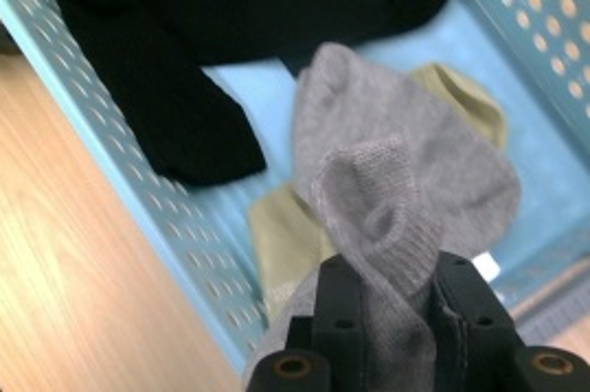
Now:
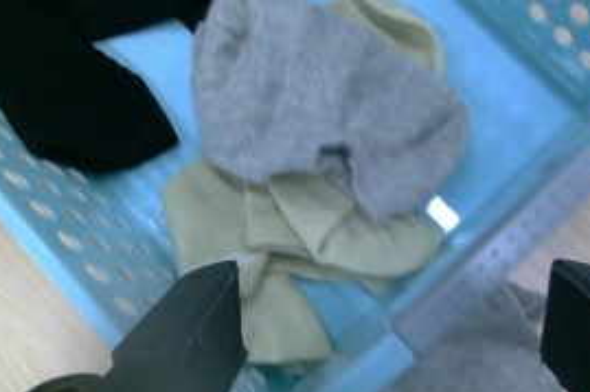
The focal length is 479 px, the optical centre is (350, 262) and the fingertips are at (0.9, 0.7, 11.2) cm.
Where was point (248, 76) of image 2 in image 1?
[343, 130]
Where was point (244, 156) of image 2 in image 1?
[328, 197]
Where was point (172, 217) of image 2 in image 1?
[257, 236]
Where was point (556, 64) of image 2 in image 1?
out of view
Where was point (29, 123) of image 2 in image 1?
[154, 144]
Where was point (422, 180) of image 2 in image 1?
[474, 240]
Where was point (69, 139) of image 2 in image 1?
[178, 156]
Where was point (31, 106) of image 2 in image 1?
[152, 125]
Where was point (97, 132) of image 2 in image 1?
[201, 152]
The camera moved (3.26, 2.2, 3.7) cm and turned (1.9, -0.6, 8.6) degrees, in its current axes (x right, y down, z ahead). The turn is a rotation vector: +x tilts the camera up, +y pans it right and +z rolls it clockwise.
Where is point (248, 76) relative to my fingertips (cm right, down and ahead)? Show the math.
Same point in image 1: (343, 130)
Lens distortion: small
Without the rotation = (343, 130) rotated by (-1.9, 0.6, -8.6) degrees = (330, 149)
Shift in x = 330 − 248 = 82 px
Pixels from centre = 330 − 350 = -20 px
Depth = (focal length × move right − pixels from centre × move ahead) ÷ shift = (479 × 3.26 − (-20) × 3.7) ÷ 82 = (1561.54 − (-74)) ÷ 82 = 1635.54 ÷ 82 = 19.9 cm
Right of the camera = (x − centre x) × depth ÷ focal length = (248 − 350) × 19.9 ÷ 479 = -4.2 cm
Down from the camera = (y − centre y) × depth ÷ focal length = (76 − 262) × 19.9 ÷ 479 = -7.7 cm
From the fingertips = (right, down, depth) − fingertips = (-4.2, -7.7, 19.9) − (0.9, 0.7, 11.2) = (-5.1, -8.4, 8.7) cm
Between the fingers? no
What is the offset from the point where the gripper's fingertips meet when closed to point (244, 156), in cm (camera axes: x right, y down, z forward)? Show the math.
Same point in image 1: (328, 197)
Lens distortion: small
Without the rotation = (328, 197) rotated by (-1.9, 0.6, -8.6) degrees = (325, 217)
Shift in x = 325 − 244 = 81 px
Pixels from centre = 325 − 350 = -25 px
Depth = (focal length × move right − pixels from centre × move ahead) ÷ shift = (479 × 3.26 − (-25) × 3.7) ÷ 81 = (1561.54 − (-92.5)) ÷ 81 = 1654.04 ÷ 81 = 20.4 cm
Right of the camera = (x − centre x) × depth ÷ focal length = (244 − 350) × 20.4 ÷ 479 = -4.5 cm
Down from the camera = (y − centre y) × depth ÷ focal length = (156 − 262) × 20.4 ÷ 479 = -4.5 cm
From the fingertips = (right, down, depth) − fingertips = (-4.5, -4.5, 20.4) − (0.9, 0.7, 11.2) = (-5.4, -5.2, 9.2) cm
Between the fingers? no
